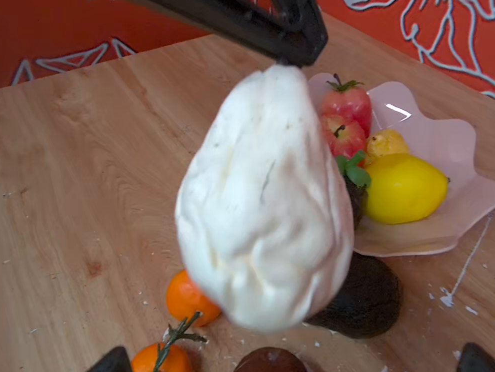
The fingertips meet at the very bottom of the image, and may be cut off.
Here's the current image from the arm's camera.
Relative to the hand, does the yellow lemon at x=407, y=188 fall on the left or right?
Right!
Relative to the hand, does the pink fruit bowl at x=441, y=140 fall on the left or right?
Right!
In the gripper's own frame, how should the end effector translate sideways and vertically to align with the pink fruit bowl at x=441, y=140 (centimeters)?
Shift 16.6 centimeters right and 5.6 centimeters down.
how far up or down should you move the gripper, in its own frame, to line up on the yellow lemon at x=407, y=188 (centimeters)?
Move 6.1 centimeters down.
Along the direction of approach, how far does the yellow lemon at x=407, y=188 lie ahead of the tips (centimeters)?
That'd be 20.6 centimeters.
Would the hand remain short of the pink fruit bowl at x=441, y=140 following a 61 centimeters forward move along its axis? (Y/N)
N
